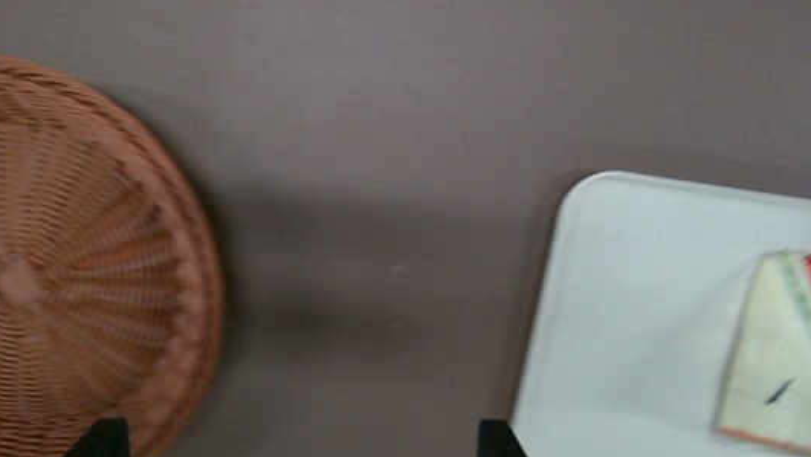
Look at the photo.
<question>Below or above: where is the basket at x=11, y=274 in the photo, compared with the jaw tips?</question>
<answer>above</answer>
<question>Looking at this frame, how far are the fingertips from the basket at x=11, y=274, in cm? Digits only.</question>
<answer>32.7</answer>
